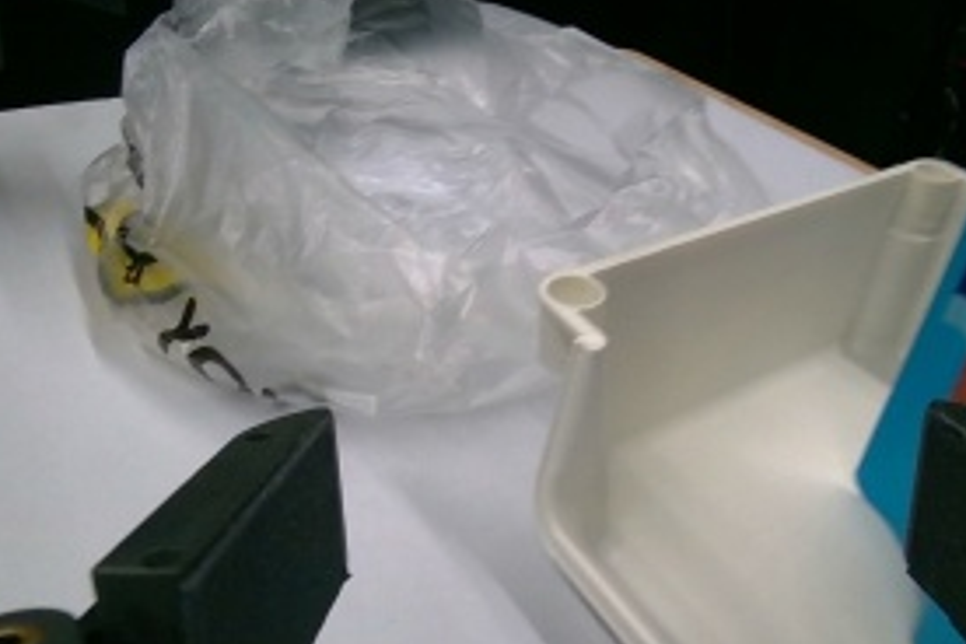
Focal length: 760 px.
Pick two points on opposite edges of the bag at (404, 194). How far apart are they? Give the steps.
Real size: about 30.4 cm
Endpoints: (85, 194), (761, 194)
Size in pixels = 761 - 85 = 676 px
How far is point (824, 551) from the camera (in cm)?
25.2
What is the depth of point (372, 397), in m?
0.264
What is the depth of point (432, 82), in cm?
44.9
